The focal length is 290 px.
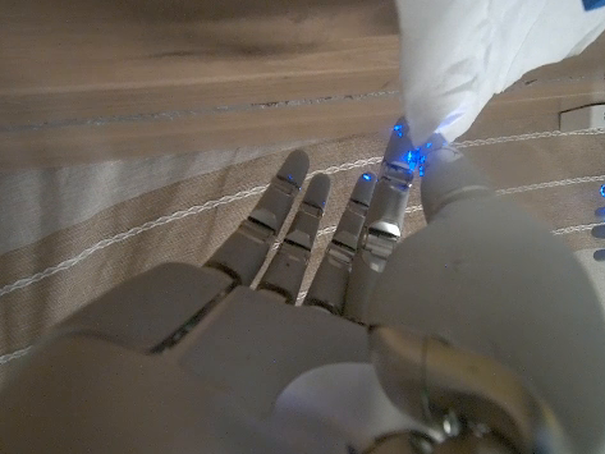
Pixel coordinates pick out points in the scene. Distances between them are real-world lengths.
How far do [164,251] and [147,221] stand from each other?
2.29 inches

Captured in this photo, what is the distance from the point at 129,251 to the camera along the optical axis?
59.5 cm

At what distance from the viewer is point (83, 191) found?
1.899ft

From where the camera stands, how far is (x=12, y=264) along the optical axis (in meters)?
0.60

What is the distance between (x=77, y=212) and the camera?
583 mm

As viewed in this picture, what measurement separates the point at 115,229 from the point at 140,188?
8.6cm

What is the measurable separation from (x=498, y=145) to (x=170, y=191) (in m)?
0.65

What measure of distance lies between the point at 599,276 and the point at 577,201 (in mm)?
181

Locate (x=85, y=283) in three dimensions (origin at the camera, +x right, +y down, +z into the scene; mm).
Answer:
(-403, 100, 604)

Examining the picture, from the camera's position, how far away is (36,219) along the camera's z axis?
0.59 m

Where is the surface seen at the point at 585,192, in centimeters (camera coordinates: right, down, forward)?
(61.5, -7.0, 54.4)

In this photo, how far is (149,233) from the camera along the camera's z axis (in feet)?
1.93

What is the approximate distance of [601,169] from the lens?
1.753 feet

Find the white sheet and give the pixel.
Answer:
[490, 49]

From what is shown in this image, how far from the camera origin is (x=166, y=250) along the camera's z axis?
0.59 m
